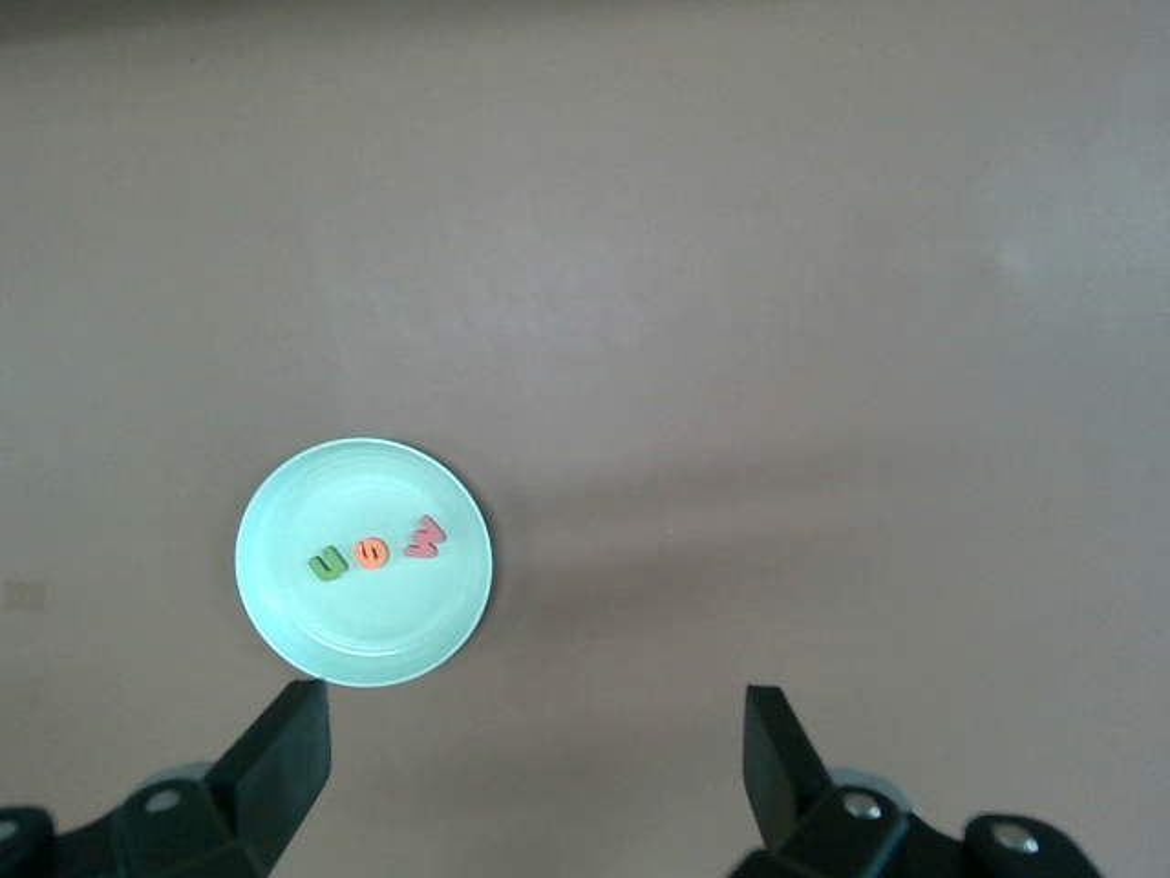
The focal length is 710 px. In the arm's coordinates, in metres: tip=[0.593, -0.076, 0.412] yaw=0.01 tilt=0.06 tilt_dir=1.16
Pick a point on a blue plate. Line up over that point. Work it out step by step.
Blue plate: at (362, 547)
Where the gripper would land: (559, 485)
Error right in the picture ~ -0.157 m
Error up in the picture ~ -0.046 m
Picture right, in the arm's axes = (cos(yaw), sin(yaw)) = (cos(0.01), sin(0.01)) = (1.000, 0.010)
Picture up, in the arm's axes = (-sin(yaw), cos(yaw)) = (-0.010, 1.000)
Move = error right * picture right + error up * picture up = -0.157 * (1.000, 0.010) + (-0.046) * (-0.010, 1.000) = (-0.157, -0.048) m
New position = tip + move = (0.593, -0.076) + (-0.157, -0.048) = (0.436, -0.124) m
Distance to move = sqrt((-0.157)**2 + (-0.048)**2) = 0.164 m
Lined up before moving (within 0.02 m)? 0.164 >= 0.02, so no
